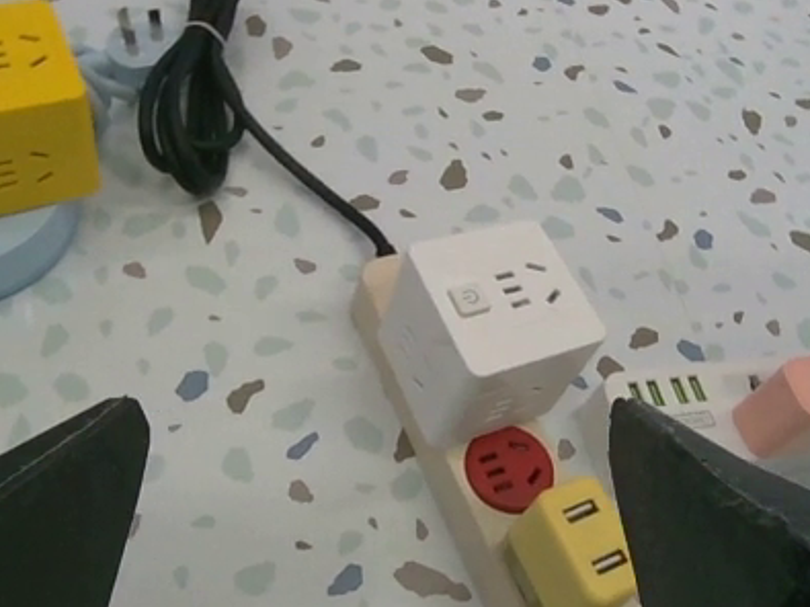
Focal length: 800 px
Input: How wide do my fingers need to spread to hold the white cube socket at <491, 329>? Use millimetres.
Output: Roughly 81 millimetres.
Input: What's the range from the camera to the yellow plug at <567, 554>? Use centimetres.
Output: Roughly 25.1 centimetres.
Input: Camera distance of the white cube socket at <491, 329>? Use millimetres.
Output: Roughly 278 millimetres.
